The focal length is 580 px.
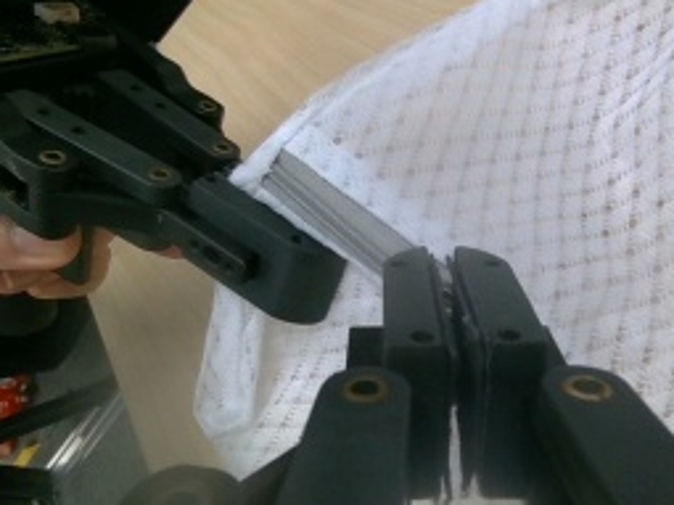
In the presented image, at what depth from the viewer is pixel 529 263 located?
0.160 metres

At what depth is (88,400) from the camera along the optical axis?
4.421ft

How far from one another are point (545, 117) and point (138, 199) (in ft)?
0.379

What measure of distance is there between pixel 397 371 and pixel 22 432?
1.418 metres

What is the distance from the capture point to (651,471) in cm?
5.1

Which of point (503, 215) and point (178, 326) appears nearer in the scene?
point (503, 215)

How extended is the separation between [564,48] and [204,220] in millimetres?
117

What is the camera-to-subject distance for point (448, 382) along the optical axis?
7.5cm

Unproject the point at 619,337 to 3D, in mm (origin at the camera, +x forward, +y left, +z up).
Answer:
(139, -72, -21)

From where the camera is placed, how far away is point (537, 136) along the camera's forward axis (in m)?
0.167

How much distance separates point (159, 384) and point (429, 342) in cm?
21.3

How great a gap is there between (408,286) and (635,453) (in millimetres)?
43

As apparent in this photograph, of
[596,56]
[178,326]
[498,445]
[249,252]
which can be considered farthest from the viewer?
[178,326]

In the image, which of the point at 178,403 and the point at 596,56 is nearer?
the point at 596,56

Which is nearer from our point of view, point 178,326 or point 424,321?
point 424,321

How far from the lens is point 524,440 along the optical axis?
7.4 cm

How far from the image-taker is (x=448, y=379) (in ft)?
0.247

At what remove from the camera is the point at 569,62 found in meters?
0.167

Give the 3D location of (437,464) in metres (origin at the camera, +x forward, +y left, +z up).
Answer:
(0.076, -0.014, -0.028)

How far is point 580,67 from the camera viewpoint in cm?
16.6

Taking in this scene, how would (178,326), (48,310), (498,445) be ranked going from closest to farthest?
(498,445)
(48,310)
(178,326)

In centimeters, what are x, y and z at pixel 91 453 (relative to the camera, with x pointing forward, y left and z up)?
(133.3, 54.7, -45.2)
